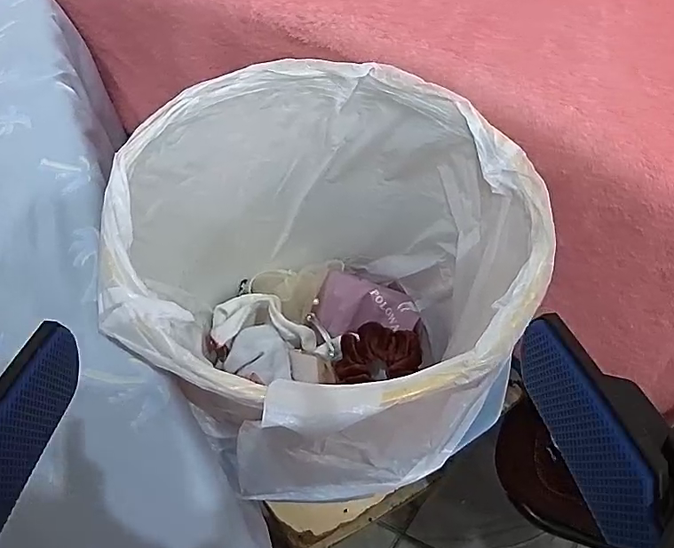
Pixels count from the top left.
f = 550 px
Q: Please tell me the depth of the spot at pixel (487, 344) as seen from the camera. Measure in meters. Roughly is fine. Return JSON.
A: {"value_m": 0.23}
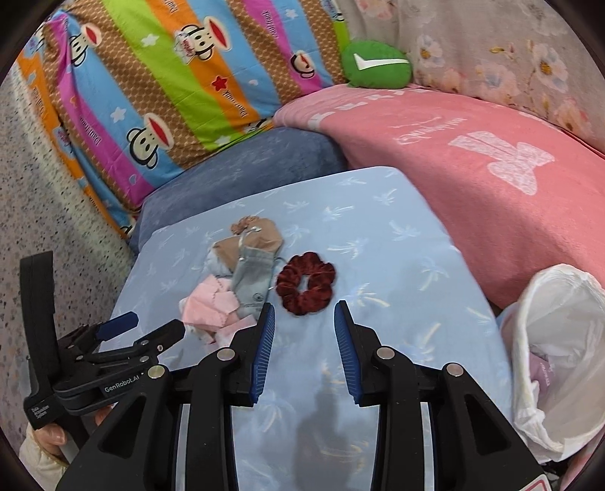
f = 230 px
Q: Please tell me the depth of the spot at pixel (224, 272) as seen from the camera. Measure in meters. Roughly is fine. Return JSON.
A: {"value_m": 0.34}
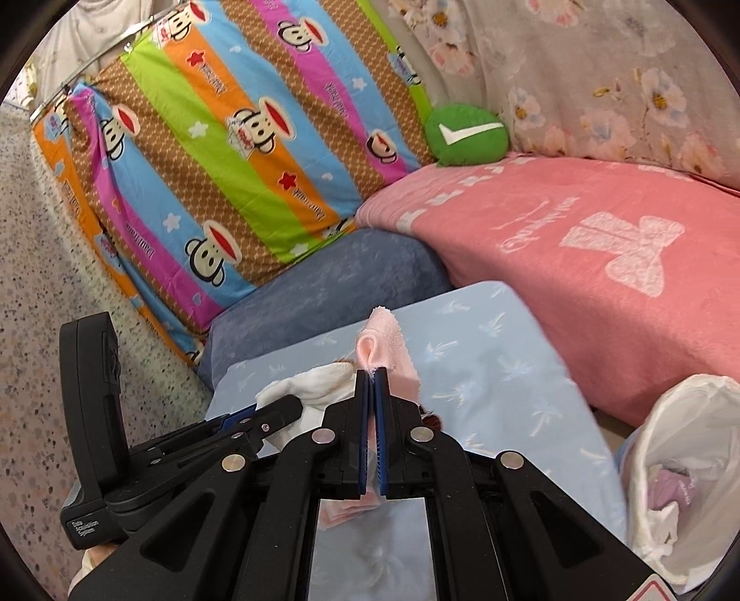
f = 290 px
Q: Please tell me the depth of the spot at pixel (416, 73) as seen from the camera. Measure in meters. Roughly is fine. Return JSON.
A: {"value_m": 0.90}
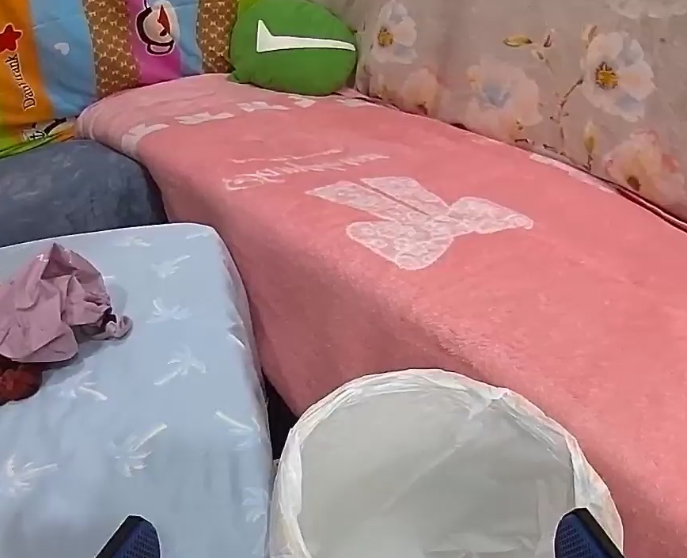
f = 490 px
Q: Please tell me the depth of the spot at pixel (543, 410) as seen from the camera. Measure in meters. Roughly is fine. Return JSON.
A: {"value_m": 0.36}
